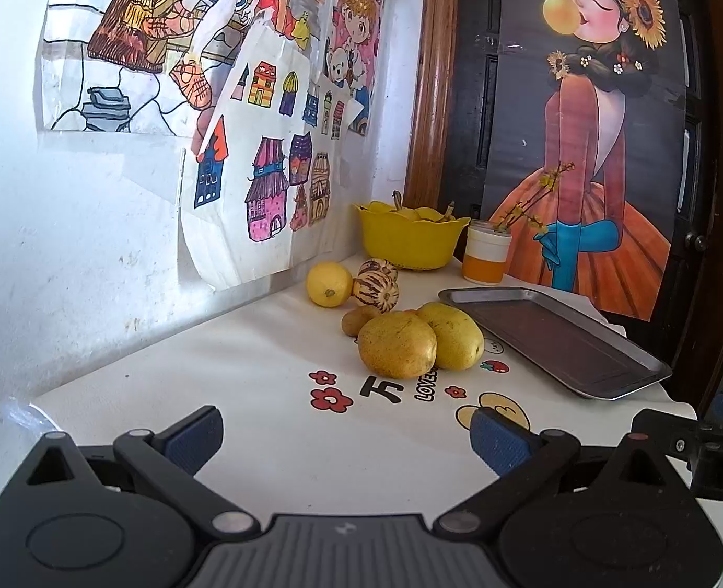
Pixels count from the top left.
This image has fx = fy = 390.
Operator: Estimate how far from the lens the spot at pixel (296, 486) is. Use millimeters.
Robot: Depth: 185 mm.
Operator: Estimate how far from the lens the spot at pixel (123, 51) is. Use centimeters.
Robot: Approximately 17.8 cm.
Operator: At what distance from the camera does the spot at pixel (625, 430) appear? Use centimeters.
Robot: Roughly 26.3 cm from the viewpoint.
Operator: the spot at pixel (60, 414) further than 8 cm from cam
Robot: yes
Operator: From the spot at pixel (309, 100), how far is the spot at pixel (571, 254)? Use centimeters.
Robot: About 82.8 cm.
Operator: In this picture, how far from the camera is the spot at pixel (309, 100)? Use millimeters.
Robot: Its depth is about 434 mm.
